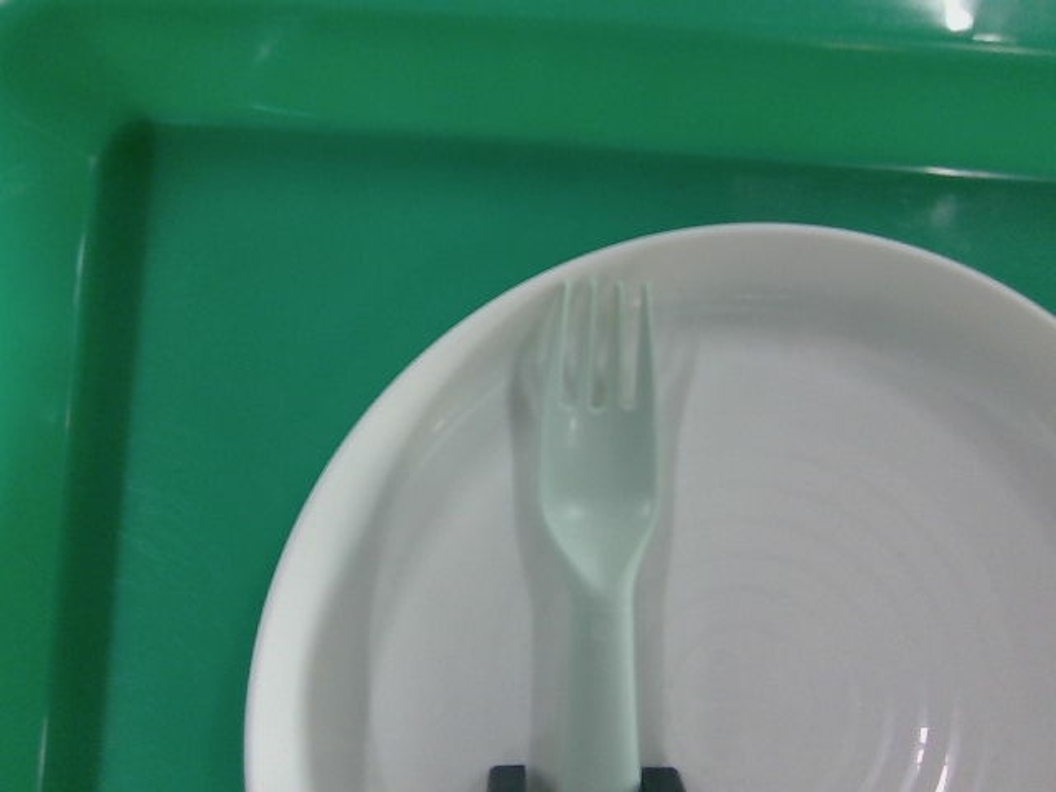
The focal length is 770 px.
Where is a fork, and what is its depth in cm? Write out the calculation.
Position in the image: (599, 421)
Edge pixels: (548, 536), (649, 536)
Apparent span = 649 - 548 = 101 px
Physical span ≈ 2.0 cm
Depth = focal length × physical span / apparent span = 770 × 2.0 / 101 = 15.2 cm
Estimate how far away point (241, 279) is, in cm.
16.4
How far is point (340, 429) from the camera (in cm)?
16.3
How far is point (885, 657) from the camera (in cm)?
15.4
